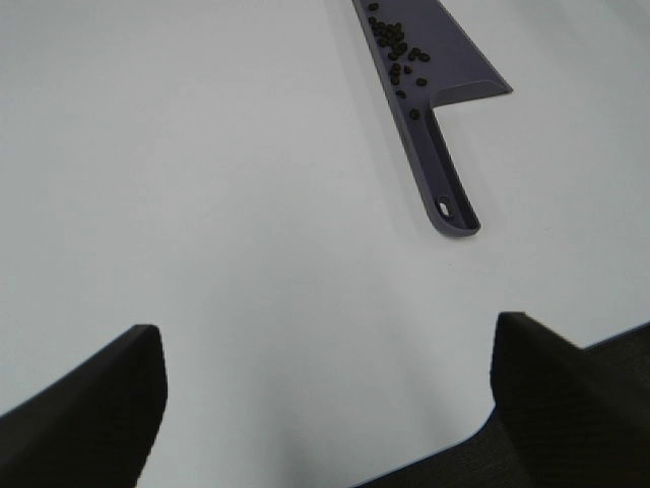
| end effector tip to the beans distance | 40.8cm |
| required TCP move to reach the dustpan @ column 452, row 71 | 12.4cm to the right, 3.7cm up, 37.6cm forward |
